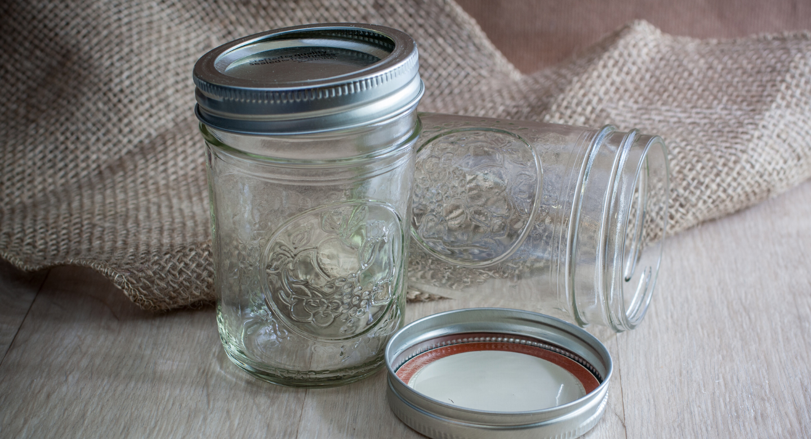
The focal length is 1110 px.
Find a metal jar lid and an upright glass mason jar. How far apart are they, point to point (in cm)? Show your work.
Metal jar lid: pixel (307, 79), depth ≈ 34.6 cm
Upright glass mason jar: pixel (311, 195), depth ≈ 35.9 cm
Offset in the image plane ≈ 3.6 cm
Depth offset = 35.9 − 34.6 = 1.3 cm
Straight-line distance = √(offset in the image plane² + depth offset²) = √(3.6² + 1.3²) = 3.8 cm
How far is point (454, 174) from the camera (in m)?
0.412
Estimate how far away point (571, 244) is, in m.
0.390
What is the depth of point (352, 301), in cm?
37.3
